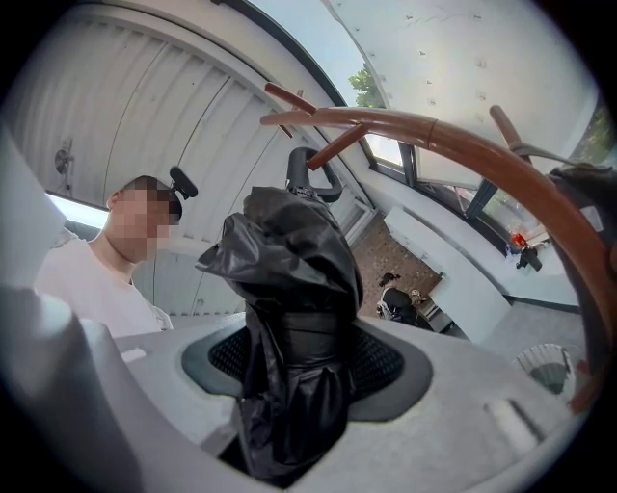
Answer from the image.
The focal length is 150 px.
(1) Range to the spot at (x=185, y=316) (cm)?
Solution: Approx. 231.1 cm.
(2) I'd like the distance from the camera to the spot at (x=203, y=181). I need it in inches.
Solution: Approx. 50.1 in.
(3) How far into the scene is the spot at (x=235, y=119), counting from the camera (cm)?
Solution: Approx. 106.7 cm.
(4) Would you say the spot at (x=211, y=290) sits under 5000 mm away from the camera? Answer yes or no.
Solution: Yes.
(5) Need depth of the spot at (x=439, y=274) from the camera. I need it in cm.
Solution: Approx. 195.6 cm.
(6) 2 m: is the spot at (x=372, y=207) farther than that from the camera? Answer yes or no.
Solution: Yes.
